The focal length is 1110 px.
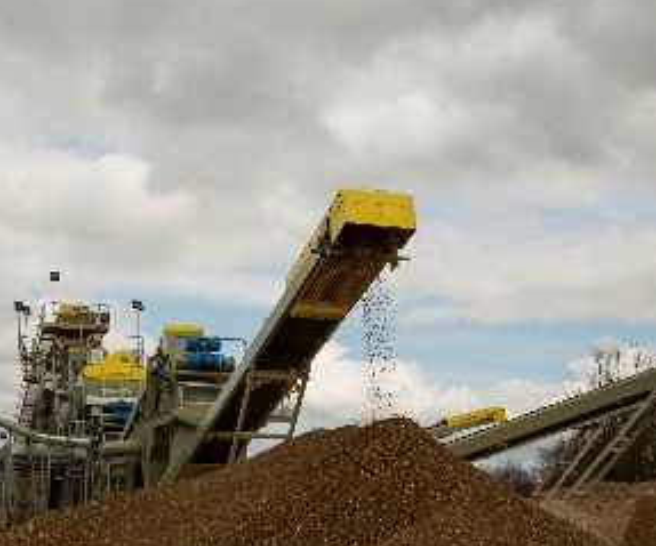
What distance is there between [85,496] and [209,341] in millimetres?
5050

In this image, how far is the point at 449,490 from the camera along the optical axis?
33.5 ft

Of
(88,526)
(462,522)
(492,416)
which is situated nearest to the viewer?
(462,522)

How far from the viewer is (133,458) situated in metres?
17.7

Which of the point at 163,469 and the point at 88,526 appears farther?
the point at 163,469

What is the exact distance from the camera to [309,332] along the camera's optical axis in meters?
13.9

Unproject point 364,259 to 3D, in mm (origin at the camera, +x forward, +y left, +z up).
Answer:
(12178, -400, 138)

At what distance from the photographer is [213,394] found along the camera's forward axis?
54.3 ft

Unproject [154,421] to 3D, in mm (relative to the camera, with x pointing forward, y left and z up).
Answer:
(16937, 2662, -2285)

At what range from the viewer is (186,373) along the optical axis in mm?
16559

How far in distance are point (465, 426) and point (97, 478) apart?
25.2 ft

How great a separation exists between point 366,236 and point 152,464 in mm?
6854

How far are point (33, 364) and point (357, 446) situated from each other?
19196 mm

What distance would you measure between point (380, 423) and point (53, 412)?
52.3 ft

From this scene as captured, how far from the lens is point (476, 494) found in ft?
33.4

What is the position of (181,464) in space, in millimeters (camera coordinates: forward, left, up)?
(15967, 2123, -2790)

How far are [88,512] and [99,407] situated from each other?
10462 mm

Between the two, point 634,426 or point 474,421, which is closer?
point 634,426

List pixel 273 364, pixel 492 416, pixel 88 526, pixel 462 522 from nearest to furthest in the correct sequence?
pixel 462 522 → pixel 88 526 → pixel 273 364 → pixel 492 416

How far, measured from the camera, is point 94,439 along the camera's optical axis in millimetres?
20071

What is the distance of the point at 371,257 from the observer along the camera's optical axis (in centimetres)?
1221

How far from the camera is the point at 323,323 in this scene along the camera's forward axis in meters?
13.7

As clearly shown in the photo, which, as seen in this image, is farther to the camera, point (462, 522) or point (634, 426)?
point (634, 426)
